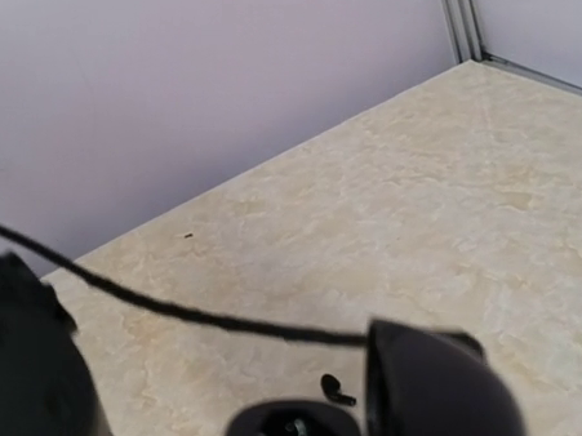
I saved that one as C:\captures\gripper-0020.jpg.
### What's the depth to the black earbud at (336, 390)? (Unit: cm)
49.0 cm

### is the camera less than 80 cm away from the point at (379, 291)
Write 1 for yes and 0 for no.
1

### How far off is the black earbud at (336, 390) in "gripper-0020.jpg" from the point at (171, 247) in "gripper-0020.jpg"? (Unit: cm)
34.2 cm

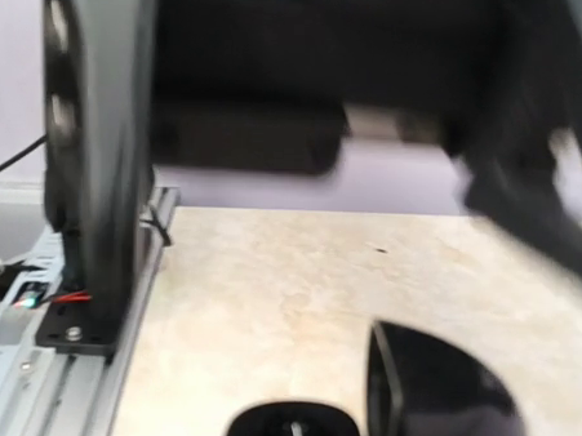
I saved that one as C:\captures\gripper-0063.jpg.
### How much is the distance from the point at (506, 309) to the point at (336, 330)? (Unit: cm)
16.7 cm

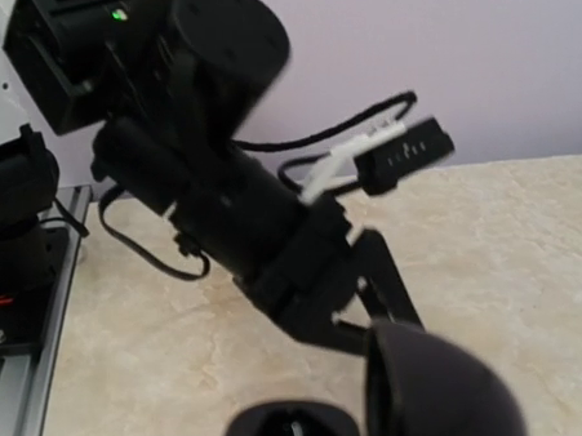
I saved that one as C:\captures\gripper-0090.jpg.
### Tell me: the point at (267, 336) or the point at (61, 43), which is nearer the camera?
the point at (61, 43)

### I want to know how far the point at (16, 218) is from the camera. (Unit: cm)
52.1 cm

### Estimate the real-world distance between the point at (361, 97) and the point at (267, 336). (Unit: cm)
38.3 cm

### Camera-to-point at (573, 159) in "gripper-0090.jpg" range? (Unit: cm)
80.9 cm

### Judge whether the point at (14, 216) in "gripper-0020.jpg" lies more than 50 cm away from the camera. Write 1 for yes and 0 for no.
1

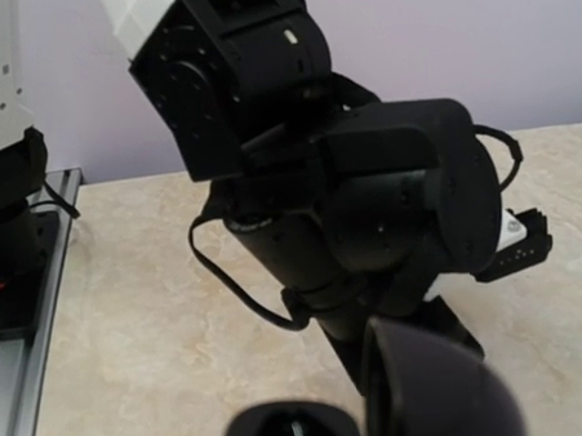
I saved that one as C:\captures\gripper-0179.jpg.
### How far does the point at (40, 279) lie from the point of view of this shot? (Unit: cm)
55.8 cm

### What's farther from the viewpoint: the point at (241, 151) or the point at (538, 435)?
the point at (538, 435)

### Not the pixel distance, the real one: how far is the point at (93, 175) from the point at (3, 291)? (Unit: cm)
27.8 cm

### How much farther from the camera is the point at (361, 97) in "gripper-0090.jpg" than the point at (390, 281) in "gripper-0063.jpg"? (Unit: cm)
16.9 cm

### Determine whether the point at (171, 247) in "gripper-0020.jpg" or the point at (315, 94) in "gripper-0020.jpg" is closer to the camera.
the point at (171, 247) in "gripper-0020.jpg"

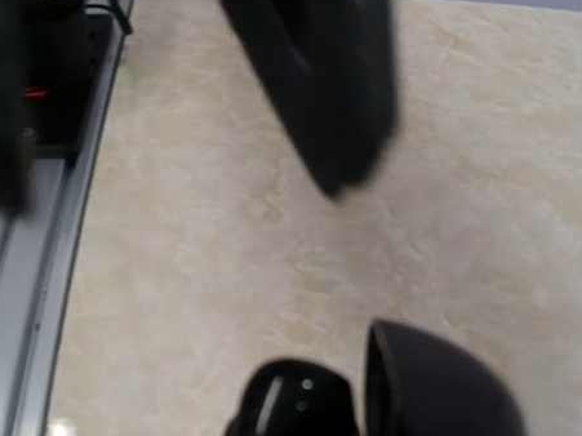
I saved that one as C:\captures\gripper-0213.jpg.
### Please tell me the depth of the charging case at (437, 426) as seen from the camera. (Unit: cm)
7.9 cm

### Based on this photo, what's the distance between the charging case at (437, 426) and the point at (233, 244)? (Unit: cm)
31.9 cm

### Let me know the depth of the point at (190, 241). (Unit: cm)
39.1 cm

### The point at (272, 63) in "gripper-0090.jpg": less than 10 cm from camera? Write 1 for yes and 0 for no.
0

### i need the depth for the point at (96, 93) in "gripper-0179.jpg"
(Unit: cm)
74.2 cm

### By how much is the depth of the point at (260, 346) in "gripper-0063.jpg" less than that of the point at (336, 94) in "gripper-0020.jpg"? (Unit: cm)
40.7 cm

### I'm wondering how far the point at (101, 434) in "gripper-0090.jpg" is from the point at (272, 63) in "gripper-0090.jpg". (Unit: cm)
28.3 cm

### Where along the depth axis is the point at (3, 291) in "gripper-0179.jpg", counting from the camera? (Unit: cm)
53.8 cm

